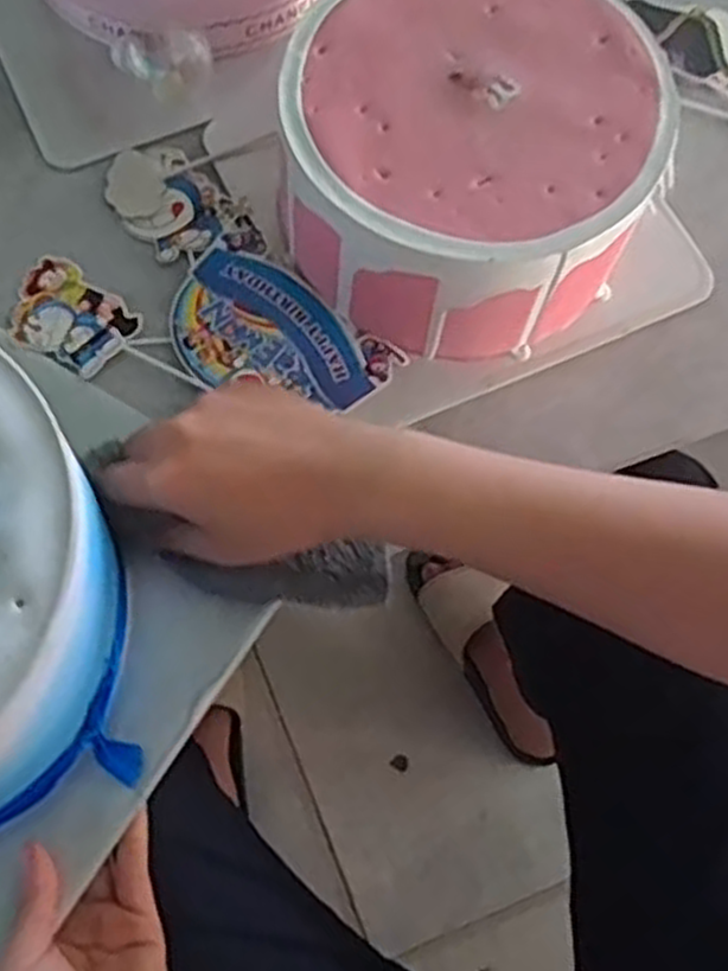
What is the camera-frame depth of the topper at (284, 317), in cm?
46.1
